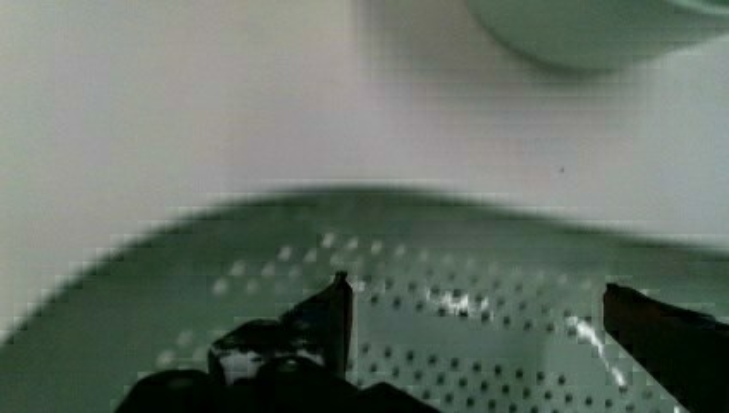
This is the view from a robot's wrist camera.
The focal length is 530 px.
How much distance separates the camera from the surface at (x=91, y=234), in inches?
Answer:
Estimated at 7.9 in.
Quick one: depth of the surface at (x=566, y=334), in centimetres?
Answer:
About 20.7 cm.
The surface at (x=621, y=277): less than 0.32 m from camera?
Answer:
Yes
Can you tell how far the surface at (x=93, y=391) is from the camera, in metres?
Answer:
Roughly 0.197 m from the viewpoint.
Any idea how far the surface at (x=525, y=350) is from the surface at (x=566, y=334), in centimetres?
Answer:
About 1.7 cm, straight-line.
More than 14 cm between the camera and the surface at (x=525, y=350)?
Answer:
Yes
